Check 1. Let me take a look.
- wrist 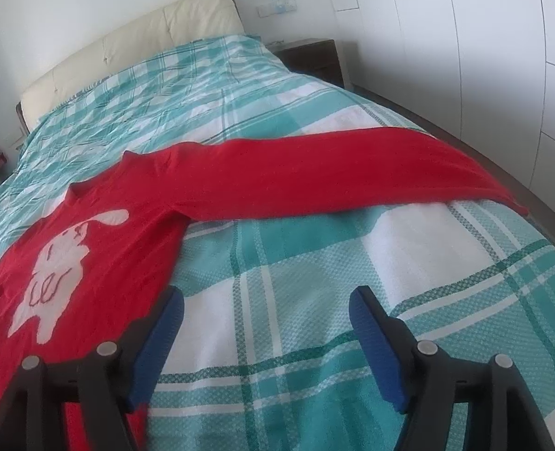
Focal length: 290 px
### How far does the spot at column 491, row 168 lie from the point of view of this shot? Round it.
84 centimeters

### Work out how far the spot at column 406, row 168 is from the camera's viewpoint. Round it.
22 centimeters

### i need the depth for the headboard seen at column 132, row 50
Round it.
130 centimeters

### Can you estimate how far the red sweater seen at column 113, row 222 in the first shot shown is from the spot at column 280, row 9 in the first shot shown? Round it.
184 centimeters

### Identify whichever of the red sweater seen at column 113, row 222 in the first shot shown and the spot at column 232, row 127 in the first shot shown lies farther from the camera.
the spot at column 232, row 127 in the first shot shown

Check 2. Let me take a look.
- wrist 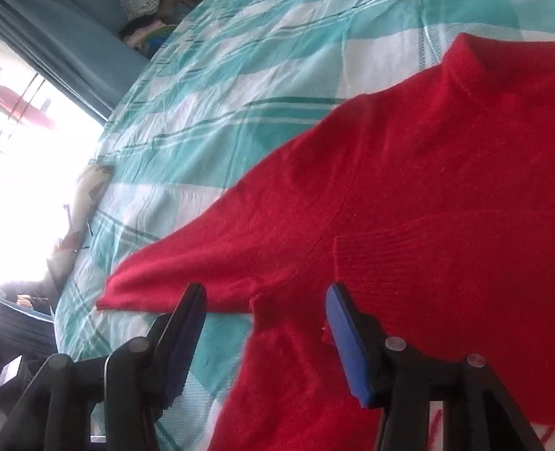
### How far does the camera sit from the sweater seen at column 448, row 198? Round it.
13 centimeters

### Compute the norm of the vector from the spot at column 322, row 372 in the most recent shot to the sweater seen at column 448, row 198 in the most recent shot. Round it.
11 centimeters

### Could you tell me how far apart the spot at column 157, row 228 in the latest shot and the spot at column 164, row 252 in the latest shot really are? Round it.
6 centimeters

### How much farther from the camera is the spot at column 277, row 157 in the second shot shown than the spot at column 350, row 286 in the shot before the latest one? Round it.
4 centimeters

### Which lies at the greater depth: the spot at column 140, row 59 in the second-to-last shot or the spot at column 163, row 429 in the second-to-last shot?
the spot at column 140, row 59 in the second-to-last shot

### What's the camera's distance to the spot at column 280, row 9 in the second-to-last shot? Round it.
149 centimeters

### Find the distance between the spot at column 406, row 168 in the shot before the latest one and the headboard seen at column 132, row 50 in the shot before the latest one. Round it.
174 centimeters

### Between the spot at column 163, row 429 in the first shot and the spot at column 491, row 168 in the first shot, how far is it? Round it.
118 centimeters

